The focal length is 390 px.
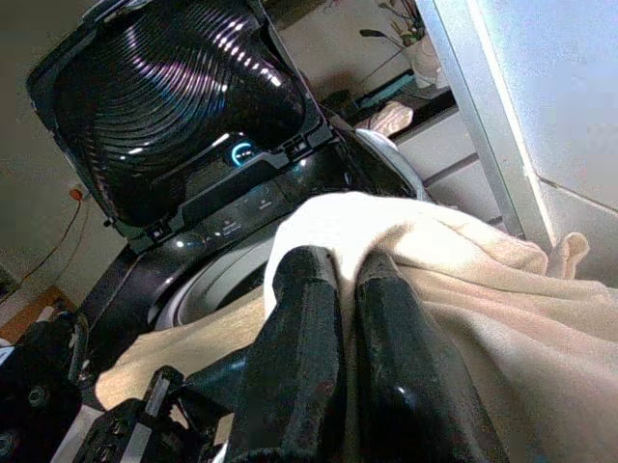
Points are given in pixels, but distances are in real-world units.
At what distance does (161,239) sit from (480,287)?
79.1cm

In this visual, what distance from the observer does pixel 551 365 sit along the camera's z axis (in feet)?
0.25

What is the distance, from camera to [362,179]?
538 mm

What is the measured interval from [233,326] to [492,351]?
1.288 ft

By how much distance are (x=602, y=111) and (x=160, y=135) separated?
0.68 m

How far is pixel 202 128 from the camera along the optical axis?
72.2 cm

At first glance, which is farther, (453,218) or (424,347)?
(453,218)

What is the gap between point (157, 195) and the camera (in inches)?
30.51

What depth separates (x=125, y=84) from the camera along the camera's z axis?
69.3 centimetres

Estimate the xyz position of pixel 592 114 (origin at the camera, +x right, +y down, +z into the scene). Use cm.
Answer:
(14.6, -5.8, 19.8)

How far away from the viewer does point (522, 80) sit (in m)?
0.24

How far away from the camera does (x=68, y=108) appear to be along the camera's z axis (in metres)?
0.71

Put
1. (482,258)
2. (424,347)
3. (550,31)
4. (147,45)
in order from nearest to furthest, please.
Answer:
(424,347) < (482,258) < (550,31) < (147,45)

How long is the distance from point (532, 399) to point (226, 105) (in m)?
0.70

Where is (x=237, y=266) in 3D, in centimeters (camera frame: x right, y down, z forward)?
(-16.2, 9.1, 89.4)

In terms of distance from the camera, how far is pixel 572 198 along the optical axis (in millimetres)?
257

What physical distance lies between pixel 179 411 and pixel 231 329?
28.6 centimetres

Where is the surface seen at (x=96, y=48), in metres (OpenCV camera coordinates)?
(-0.369, -0.311, 0.677)

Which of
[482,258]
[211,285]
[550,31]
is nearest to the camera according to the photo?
[482,258]

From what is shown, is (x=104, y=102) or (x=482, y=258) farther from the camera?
(x=104, y=102)

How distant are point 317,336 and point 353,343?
1.3 centimetres

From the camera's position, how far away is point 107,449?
142mm

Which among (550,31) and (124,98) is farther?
(124,98)
